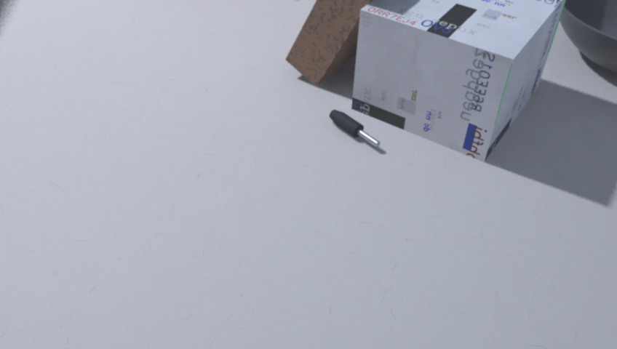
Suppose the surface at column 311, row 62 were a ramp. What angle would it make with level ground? Approx. 90 deg
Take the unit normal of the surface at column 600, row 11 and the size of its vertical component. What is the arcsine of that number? Approx. 46 deg
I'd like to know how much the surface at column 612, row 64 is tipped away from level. Approx. 47 deg
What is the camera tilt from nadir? Approx. 48 deg
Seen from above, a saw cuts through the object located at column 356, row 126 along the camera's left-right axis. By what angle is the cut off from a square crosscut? Approx. 43 deg
